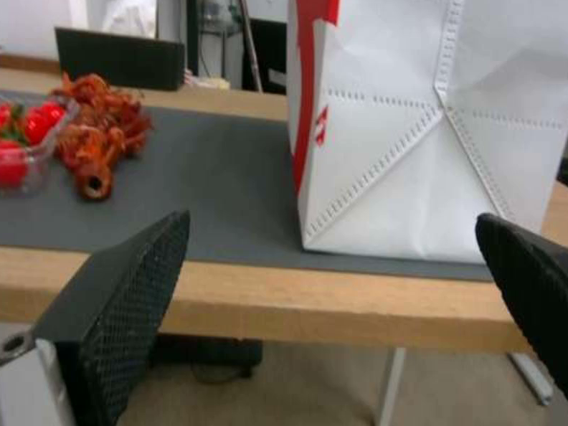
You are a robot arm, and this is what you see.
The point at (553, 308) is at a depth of 8 centimeters.
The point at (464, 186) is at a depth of 26 centimeters.
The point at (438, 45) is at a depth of 23 centimeters.
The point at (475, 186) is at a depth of 26 centimeters.
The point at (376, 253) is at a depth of 28 centimeters.
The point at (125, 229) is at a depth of 30 centimeters.
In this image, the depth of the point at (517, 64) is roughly 23 centimeters.
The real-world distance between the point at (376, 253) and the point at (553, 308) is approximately 19 centimeters.
